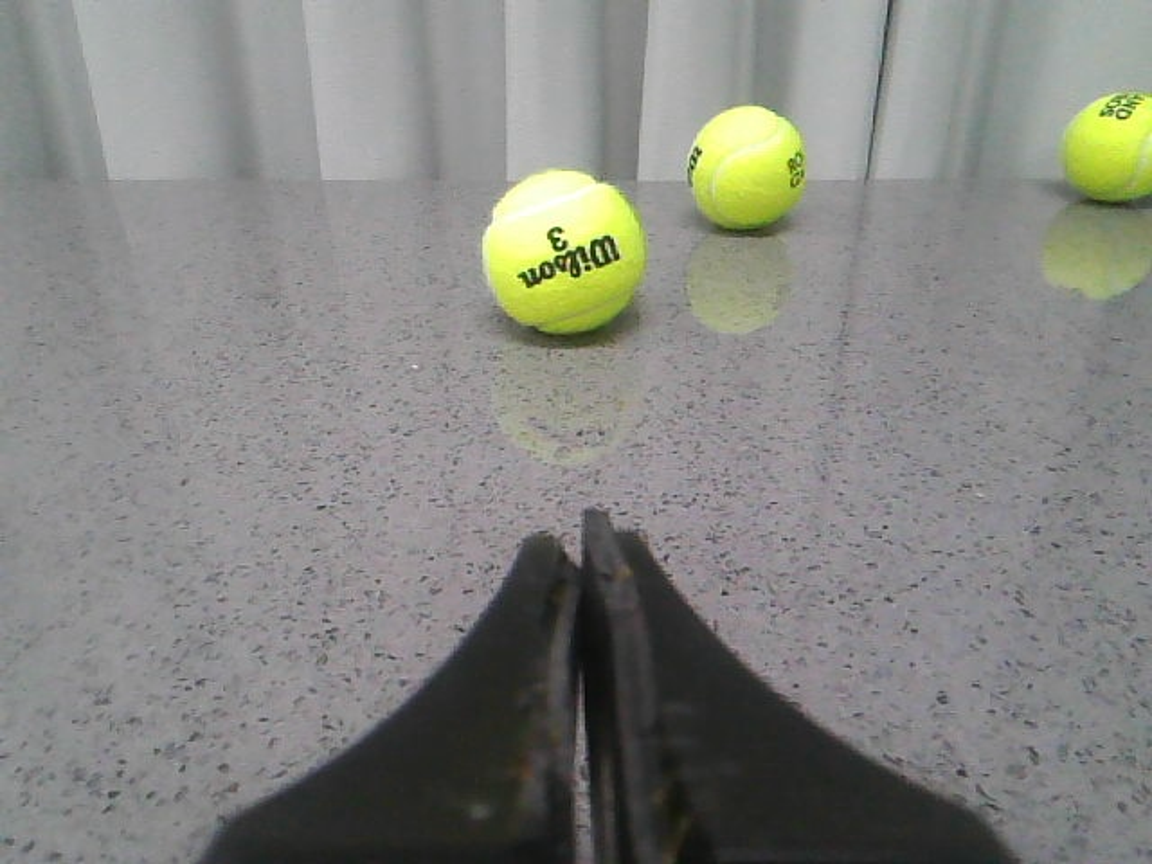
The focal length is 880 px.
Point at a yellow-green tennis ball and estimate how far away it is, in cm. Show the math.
Position in the image: (566, 251)
Endpoints: (489, 224), (639, 281)
Size in the image = sqrt((639 - 489)^2 + (281 - 224)^2) = 160 px
Real size ≈ 7.0 cm
Depth = focal length * real size / size in the image = 880 * 7.0 / 160 = 38.5 cm
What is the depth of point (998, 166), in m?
0.654
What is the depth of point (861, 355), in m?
0.374
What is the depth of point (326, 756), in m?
0.189
